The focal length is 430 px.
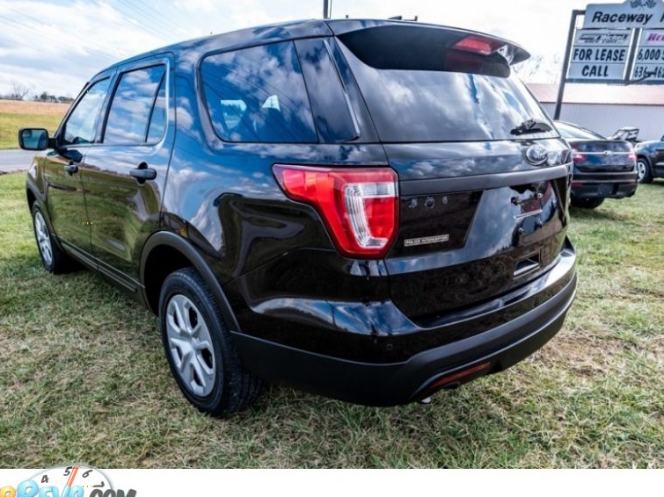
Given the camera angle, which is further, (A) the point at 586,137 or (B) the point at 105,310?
(A) the point at 586,137

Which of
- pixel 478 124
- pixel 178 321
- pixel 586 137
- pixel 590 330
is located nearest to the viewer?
pixel 478 124

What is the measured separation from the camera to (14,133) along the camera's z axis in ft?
98.2

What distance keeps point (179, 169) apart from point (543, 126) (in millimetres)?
1765

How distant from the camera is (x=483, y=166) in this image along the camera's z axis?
5.27 feet

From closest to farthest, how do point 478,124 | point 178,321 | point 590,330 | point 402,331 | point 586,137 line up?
point 402,331 < point 478,124 < point 178,321 < point 590,330 < point 586,137

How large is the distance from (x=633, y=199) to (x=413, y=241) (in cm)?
860

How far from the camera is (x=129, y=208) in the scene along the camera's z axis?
2.38 metres

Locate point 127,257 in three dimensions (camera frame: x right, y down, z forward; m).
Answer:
(-1.20, 0.05, 2.52)

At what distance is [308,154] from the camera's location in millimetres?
1502

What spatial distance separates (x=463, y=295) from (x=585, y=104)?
3496 centimetres

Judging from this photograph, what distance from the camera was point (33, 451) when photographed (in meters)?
1.97

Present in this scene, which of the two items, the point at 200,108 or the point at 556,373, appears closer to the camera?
the point at 200,108

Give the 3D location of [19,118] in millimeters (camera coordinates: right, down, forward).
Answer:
(-23775, -9896, 32194)

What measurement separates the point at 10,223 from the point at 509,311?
21.7 ft

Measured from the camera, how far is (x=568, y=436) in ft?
6.78

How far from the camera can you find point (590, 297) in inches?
138

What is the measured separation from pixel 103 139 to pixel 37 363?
145 cm

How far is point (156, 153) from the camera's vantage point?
7.11 ft

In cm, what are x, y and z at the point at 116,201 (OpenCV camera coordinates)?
(-127, -28, 251)

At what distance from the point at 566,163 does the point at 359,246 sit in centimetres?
130

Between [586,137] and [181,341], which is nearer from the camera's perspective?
[181,341]

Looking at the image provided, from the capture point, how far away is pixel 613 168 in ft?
20.0
